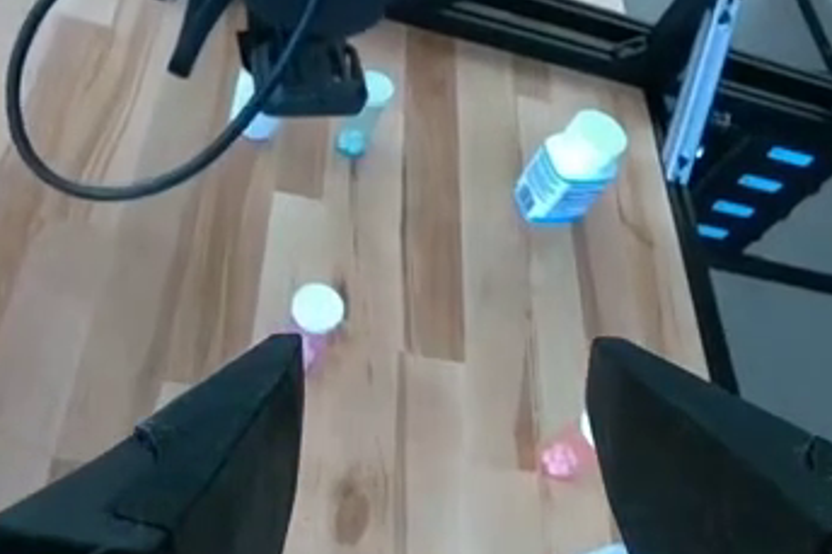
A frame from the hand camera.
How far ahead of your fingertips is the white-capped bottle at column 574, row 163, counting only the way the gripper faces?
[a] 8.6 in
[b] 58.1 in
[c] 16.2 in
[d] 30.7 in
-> [c] 16.2 in
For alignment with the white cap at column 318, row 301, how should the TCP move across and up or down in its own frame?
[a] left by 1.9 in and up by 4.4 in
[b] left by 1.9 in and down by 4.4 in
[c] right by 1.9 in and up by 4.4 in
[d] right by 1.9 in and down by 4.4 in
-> [b] left by 1.9 in and down by 4.4 in
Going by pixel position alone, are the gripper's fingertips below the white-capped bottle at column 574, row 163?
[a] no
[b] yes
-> [b] yes
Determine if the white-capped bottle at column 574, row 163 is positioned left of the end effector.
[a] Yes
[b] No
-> [b] No
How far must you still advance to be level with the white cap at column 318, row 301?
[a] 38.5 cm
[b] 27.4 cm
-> [b] 27.4 cm
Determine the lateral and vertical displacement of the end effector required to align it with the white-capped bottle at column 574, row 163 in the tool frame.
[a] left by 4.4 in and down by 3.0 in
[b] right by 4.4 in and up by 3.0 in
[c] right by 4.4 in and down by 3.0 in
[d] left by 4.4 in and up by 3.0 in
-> [c] right by 4.4 in and down by 3.0 in
